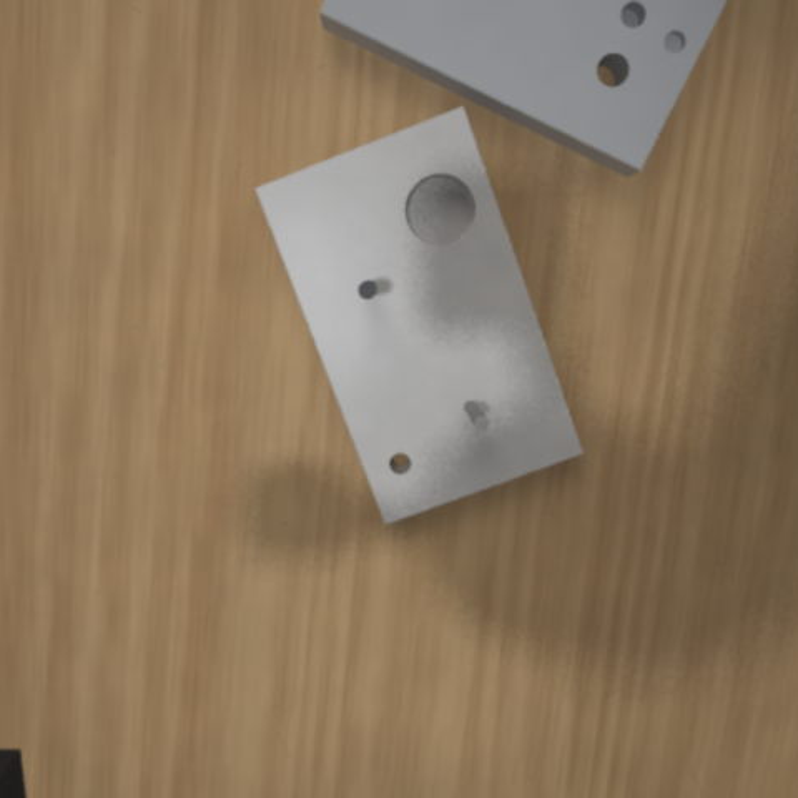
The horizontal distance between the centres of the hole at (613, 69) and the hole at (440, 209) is 70 millimetres.
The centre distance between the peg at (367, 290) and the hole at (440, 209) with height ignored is 36 millimetres.
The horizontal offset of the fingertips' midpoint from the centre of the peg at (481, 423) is 33 millimetres.
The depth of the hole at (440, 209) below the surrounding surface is 11 millimetres.
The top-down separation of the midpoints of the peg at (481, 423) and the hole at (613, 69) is 119 millimetres.
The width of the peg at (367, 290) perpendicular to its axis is 5 millimetres.
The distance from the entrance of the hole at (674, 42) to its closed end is 4 millimetres.
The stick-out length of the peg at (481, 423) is 31 millimetres.
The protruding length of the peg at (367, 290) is 45 millimetres.
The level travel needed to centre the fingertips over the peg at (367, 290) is 62 millimetres.
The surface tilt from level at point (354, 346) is 0°.
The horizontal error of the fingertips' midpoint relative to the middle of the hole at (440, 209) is 89 millimetres.
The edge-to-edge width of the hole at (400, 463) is 8 millimetres.
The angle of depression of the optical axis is 81°.
